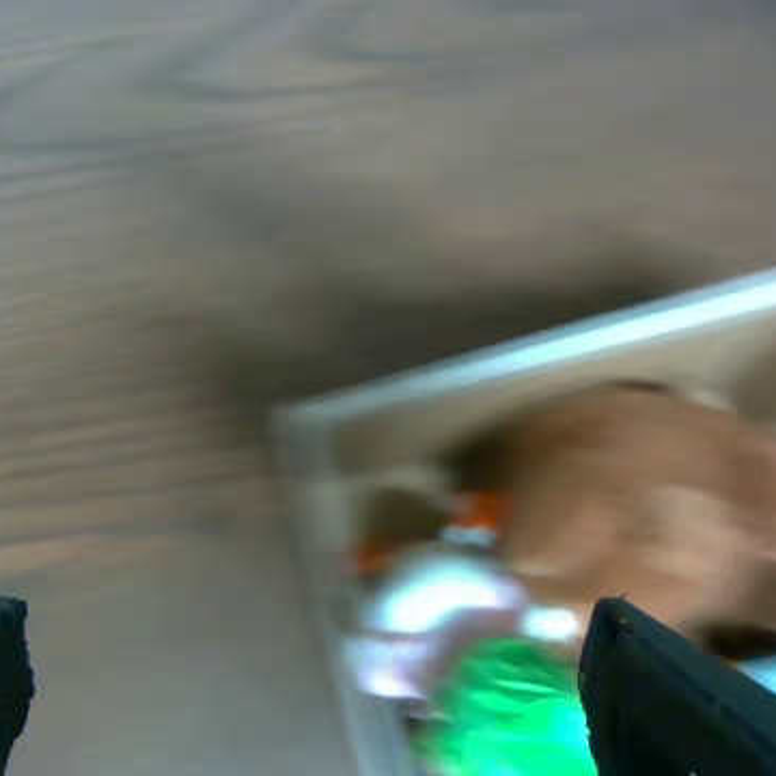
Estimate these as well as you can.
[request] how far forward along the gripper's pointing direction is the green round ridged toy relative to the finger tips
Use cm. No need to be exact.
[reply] The green round ridged toy: 5 centimetres.
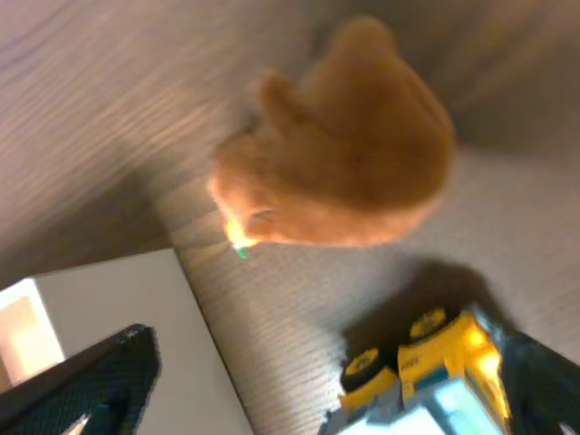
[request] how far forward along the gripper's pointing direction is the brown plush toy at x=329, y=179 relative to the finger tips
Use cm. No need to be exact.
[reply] The brown plush toy: 8 centimetres.
